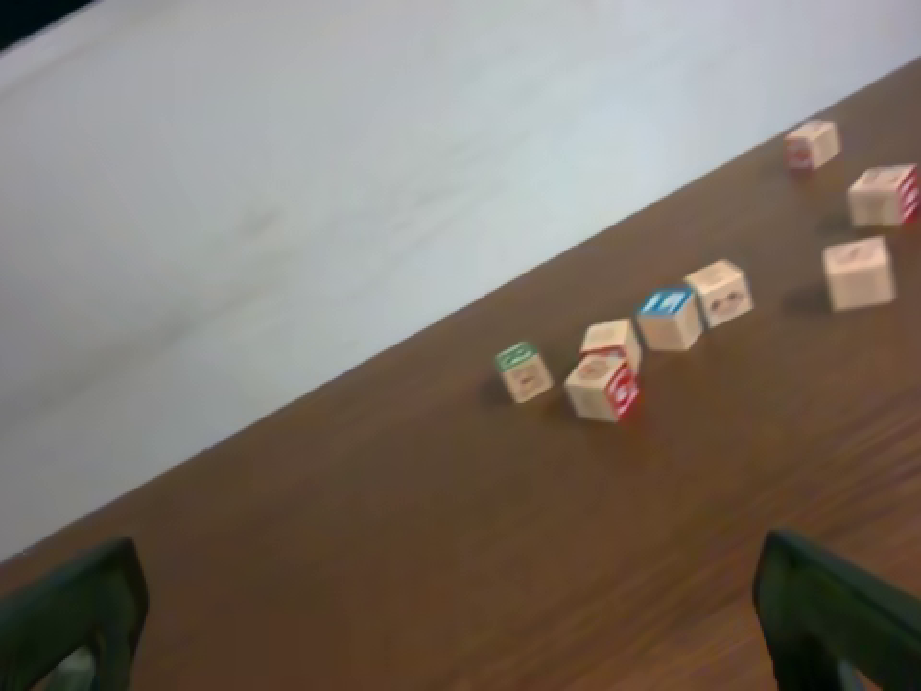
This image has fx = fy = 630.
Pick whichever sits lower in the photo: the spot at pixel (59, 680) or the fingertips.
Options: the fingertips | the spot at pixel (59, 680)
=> the spot at pixel (59, 680)
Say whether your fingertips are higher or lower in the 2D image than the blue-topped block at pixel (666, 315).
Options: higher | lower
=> lower
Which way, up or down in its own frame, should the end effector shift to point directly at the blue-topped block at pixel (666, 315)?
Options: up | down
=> down
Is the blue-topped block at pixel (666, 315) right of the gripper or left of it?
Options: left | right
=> right
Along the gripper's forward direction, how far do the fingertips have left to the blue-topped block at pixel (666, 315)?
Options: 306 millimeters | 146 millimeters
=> 306 millimeters
